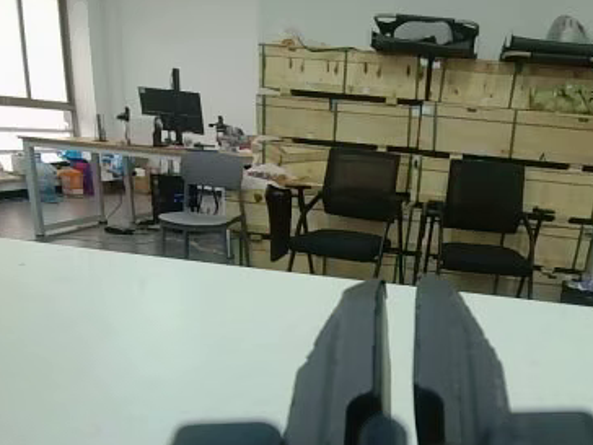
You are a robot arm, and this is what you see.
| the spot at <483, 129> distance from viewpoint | 2.76 metres |
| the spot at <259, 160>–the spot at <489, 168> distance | 1.57 metres |
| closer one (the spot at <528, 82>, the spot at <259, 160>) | The spot at <528, 82> |
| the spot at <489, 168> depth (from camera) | 2.53 metres |
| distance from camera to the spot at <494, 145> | 2.73 metres |
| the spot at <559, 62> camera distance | 2.72 metres |
